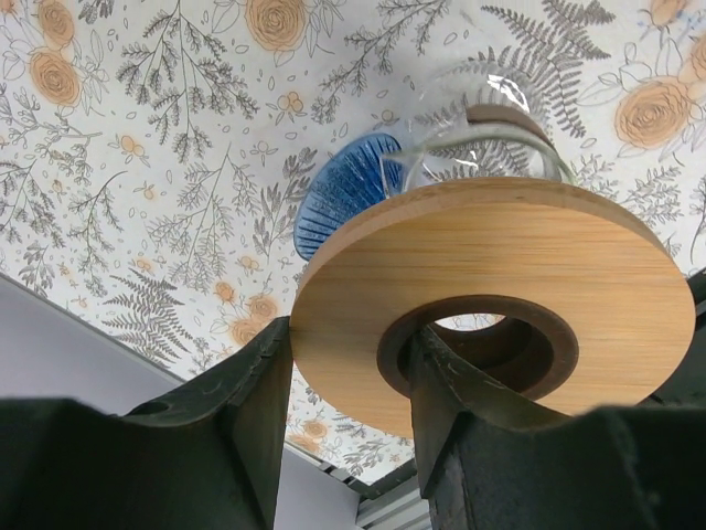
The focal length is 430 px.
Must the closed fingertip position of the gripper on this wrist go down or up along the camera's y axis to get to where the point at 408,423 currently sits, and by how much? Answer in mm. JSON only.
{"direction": "down", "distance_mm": 39}

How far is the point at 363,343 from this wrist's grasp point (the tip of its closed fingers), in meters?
0.017

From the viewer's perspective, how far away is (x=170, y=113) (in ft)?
1.035

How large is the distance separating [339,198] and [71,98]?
0.720ft

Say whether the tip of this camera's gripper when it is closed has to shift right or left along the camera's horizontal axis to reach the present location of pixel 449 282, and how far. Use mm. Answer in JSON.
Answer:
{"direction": "right", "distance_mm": 27}

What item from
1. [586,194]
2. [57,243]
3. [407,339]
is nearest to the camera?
[586,194]

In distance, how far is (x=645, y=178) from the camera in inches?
10.85

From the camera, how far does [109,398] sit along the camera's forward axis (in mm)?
508

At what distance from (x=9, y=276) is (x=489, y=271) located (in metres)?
0.525

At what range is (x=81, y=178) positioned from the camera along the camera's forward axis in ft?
1.191

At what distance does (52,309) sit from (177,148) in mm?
289

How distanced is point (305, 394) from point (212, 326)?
0.398 ft

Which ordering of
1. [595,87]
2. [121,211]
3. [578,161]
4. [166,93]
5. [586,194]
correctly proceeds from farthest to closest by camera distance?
[121,211] → [166,93] → [578,161] → [595,87] → [586,194]

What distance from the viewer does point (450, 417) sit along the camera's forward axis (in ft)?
0.233

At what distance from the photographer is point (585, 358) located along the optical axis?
0.423 feet

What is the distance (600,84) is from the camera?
253 mm

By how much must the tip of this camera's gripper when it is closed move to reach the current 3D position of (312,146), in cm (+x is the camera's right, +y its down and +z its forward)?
(-2.8, -10.7, 15.9)

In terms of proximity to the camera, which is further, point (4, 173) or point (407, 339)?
point (4, 173)

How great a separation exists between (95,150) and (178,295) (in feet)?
0.477

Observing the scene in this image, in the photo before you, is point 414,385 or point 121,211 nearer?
point 414,385

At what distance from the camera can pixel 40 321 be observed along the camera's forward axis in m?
0.511

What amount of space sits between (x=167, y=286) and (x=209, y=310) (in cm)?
4.6

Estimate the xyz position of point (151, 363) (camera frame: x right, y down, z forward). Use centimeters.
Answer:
(-23.7, 11.1, 50.0)

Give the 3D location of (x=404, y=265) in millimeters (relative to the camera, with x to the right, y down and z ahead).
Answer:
(13, -1, 111)

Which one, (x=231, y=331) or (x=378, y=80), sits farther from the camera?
(x=231, y=331)

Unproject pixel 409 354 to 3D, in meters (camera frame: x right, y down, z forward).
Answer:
(0.015, 0.024, 0.119)

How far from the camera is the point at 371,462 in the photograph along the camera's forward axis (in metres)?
0.502
